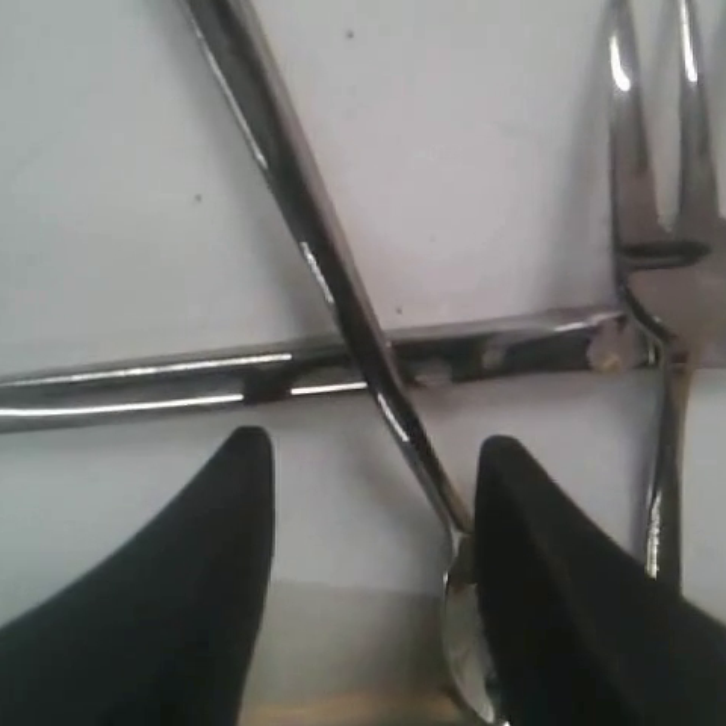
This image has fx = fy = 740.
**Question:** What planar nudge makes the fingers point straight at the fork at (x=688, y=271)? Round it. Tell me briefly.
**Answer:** The offset is 5 cm to the right and 4 cm up.

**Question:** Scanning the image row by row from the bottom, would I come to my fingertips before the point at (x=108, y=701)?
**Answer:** No.

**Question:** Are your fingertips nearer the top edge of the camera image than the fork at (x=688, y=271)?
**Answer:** No.

